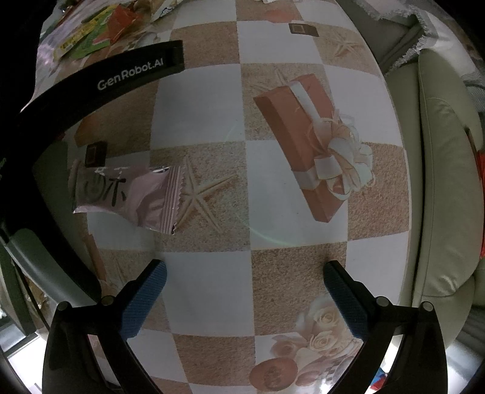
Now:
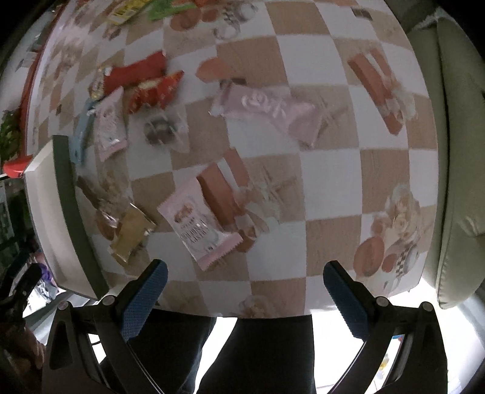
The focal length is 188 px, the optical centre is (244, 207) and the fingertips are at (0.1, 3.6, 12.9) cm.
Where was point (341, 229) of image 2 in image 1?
[223, 348]
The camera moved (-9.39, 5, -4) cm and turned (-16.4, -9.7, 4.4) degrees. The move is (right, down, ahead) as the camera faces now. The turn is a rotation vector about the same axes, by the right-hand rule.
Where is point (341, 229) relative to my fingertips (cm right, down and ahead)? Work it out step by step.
Match in image 1: (223, 348)
Lens distortion: too large to triangulate
Depth ≈ 18.6 cm
Right of the camera ≈ 10.8 cm
Down from the camera ≈ 2.5 cm
Offset = (right, down, depth) − fingertips = (10.8, 2.5, 18.6) − (0.1, 3.6, 12.9) = (10.7, -1.1, 5.7) cm
Between the fingers? no
